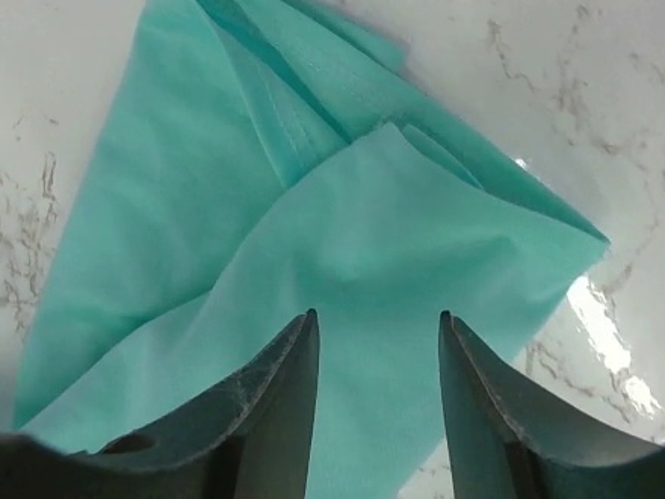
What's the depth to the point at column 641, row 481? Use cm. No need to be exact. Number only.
4
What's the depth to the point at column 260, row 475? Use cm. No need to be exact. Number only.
8
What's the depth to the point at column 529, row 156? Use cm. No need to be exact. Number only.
21
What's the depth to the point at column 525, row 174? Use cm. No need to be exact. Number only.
21
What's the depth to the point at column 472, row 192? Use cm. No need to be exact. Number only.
20
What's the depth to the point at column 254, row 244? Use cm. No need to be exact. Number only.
22
